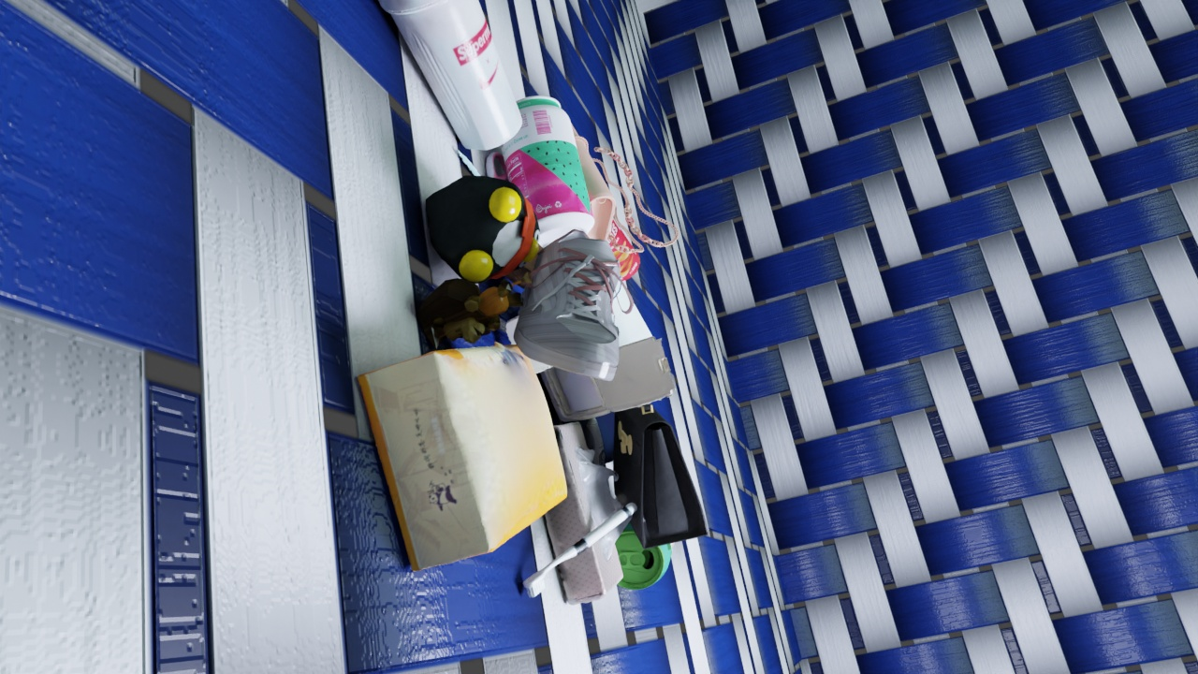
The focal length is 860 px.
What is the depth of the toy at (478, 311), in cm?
72.3
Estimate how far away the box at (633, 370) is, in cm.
89.0
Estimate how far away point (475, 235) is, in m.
0.756
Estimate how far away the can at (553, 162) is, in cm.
101.9
